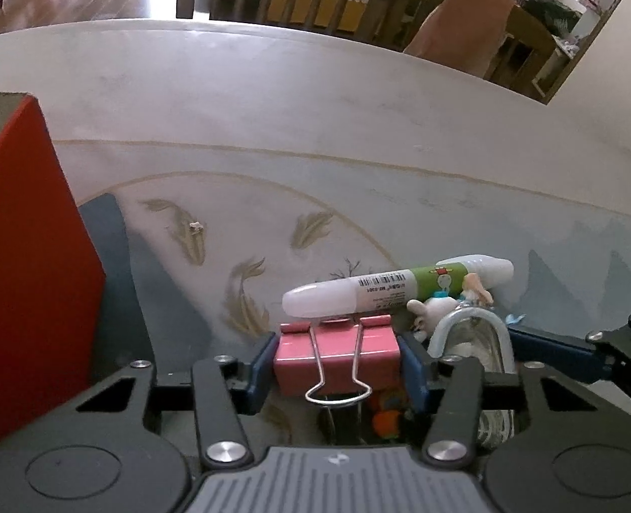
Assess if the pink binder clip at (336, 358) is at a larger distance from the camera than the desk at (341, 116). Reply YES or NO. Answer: NO
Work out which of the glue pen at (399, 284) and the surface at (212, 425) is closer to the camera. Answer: surface at (212, 425)
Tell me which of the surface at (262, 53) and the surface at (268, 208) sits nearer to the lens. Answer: surface at (268, 208)
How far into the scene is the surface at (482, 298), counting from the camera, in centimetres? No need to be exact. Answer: 19
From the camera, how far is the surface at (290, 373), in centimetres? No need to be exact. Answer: 15
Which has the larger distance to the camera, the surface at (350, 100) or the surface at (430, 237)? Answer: surface at (350, 100)
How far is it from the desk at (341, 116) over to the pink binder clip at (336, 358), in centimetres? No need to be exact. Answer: 20
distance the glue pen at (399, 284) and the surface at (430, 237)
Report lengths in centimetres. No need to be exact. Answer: 6
